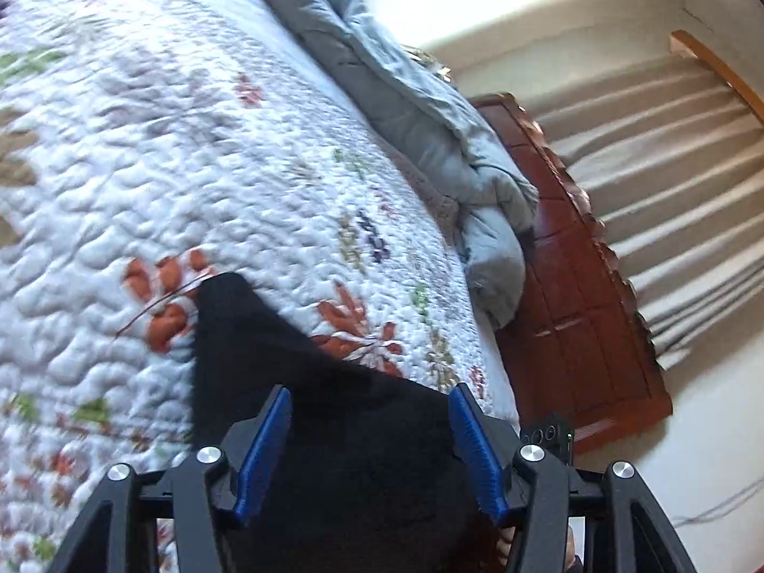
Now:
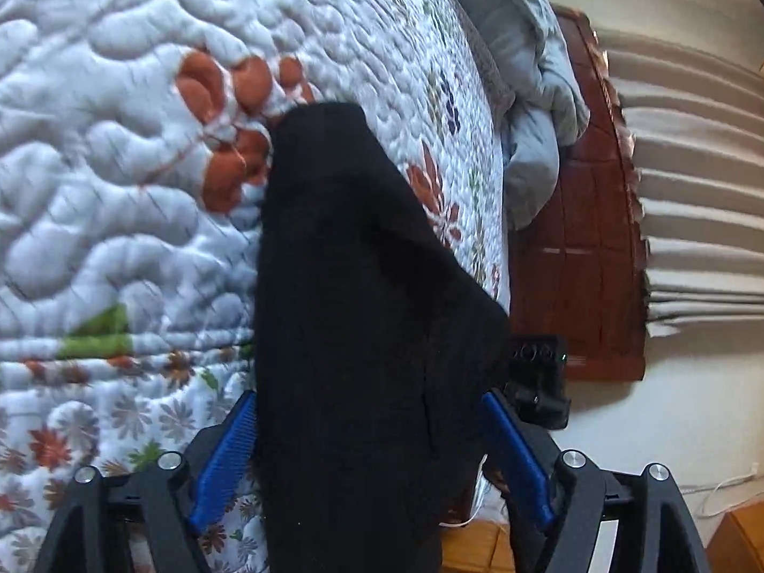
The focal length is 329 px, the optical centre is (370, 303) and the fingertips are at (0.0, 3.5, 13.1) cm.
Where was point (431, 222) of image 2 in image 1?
[355, 344]
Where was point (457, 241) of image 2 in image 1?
[398, 355]
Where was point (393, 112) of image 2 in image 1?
[294, 265]
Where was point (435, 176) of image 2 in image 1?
[354, 306]
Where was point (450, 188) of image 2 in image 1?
[380, 311]
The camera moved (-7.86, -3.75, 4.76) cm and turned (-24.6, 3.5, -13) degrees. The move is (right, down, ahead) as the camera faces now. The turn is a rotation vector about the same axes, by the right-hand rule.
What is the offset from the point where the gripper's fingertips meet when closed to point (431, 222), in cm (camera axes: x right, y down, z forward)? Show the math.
In image 1: (355, 344)
Lens distortion: small
Without the rotation = (355, 344) rotated by (24.6, -3.5, 13) degrees = (341, 193)
Parallax in x = 341 - 431 = -90 px
Pixels from centre = 341 - 370 = -29 px
Depth = (focal length · move right - pixels from centre · move ahead) / parallax = (329 · (-7.86) - (-29) · 4.76) / (-90) = (-2585.94 - (-138.04)) / (-90) = -2447.9 / (-90) = 27.2 cm
Right of the camera ≈ 5.1 cm
Down from the camera ≈ -7.0 cm
Offset = (right, down, depth) - fingertips = (5.1, -7.0, 27.2) - (0.0, 3.5, 13.1) = (5.1, -10.5, 14.1) cm
Between the fingers? no
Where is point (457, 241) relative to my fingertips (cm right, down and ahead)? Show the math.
In image 1: (398, 355)
Lens distortion: small
Without the rotation = (398, 355) rotated by (24.6, -3.5, 13) degrees = (382, 215)
Parallax in x = 382 - 457 = -75 px
Pixels from centre = 382 - 370 = 12 px
Depth = (focal length · move right - pixels from centre · move ahead) / parallax = (329 · (-7.86) - 12 · 4.76) / (-75) = (-2585.94 - 57.12) / (-75) = -2643.06 / (-75) = 35.2 cm
Right of the camera ≈ 9.6 cm
Down from the camera ≈ -6.9 cm
Offset = (right, down, depth) - fingertips = (9.6, -6.9, 35.2) - (0.0, 3.5, 13.1) = (9.6, -10.4, 22.1) cm
Between the fingers? no
